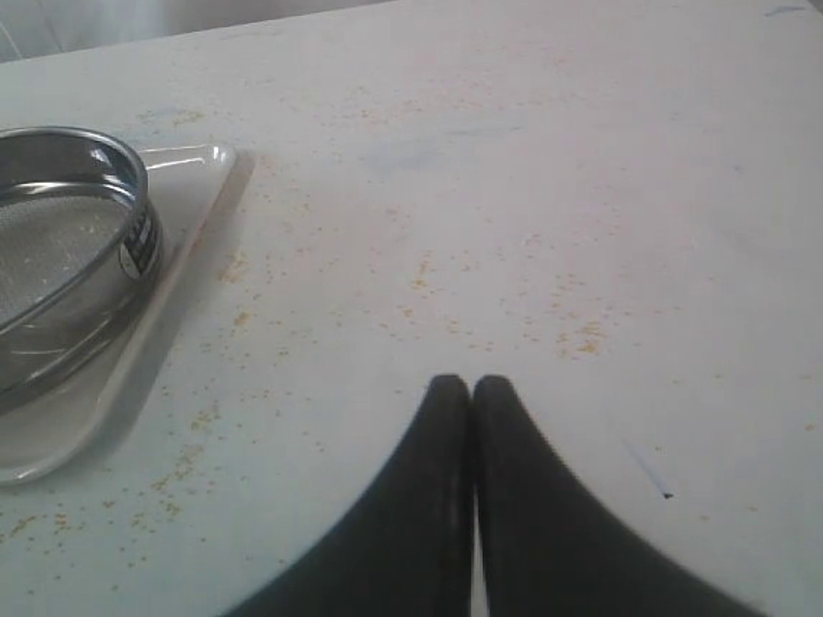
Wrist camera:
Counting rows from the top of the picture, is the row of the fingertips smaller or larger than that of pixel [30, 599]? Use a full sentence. The row number is smaller for the fingertips.
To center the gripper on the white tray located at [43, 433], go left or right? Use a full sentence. To reach the white tray located at [43, 433], the hand has to go left.
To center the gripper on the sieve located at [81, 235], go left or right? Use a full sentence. To reach the sieve located at [81, 235], the hand has to go left.
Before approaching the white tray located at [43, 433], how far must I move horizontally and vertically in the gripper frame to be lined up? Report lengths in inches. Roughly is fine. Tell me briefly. Shift 7 in to the left and 5 in down.
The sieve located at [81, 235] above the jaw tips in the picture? Yes.
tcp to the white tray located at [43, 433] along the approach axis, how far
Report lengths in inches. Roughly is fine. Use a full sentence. Along the tool axis, the white tray located at [43, 433] sits beyond the tool tip by 7 in.
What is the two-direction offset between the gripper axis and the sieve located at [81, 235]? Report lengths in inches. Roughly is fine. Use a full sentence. The gripper should go 9 in to the left and 3 in down.
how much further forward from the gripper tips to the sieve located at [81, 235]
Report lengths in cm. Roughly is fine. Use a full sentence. Only counting the approach direction, the sieve located at [81, 235] is forward of the fingertip plane by 31 cm.
